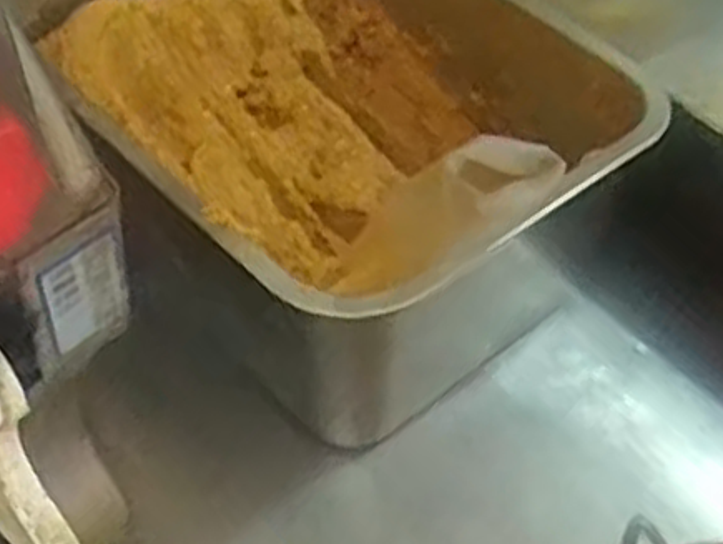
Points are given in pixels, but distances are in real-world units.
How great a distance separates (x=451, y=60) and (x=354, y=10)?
0.083 metres

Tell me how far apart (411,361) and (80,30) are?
0.936 feet

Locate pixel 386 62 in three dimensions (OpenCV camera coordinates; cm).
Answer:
(1.7, -14.3, 72.8)

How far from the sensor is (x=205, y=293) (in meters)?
0.614

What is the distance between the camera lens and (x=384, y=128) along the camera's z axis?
709 millimetres

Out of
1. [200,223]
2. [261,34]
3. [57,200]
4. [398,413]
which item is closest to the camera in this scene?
[57,200]

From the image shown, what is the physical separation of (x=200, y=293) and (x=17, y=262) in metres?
0.259

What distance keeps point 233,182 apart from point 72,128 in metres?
0.264

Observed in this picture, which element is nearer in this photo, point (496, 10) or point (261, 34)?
point (496, 10)

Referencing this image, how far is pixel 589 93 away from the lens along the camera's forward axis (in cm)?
61.8

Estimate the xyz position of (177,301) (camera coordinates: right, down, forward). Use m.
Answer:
(-0.104, 0.017, 0.621)

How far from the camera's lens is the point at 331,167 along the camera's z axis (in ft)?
2.176

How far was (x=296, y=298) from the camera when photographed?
47.6cm

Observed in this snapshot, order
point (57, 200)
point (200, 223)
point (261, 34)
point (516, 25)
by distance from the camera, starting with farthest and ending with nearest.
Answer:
1. point (261, 34)
2. point (516, 25)
3. point (200, 223)
4. point (57, 200)

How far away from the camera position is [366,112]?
0.711 meters

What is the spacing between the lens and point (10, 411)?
0.414 meters

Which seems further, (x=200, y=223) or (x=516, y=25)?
(x=516, y=25)

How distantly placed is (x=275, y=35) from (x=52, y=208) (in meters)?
0.380

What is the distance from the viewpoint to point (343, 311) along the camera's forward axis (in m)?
0.470

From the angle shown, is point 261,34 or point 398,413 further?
point 261,34

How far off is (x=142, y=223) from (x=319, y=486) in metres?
0.178

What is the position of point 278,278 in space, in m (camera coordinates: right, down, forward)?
(-0.037, 0.003, 0.481)

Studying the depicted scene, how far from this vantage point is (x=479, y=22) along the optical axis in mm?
660
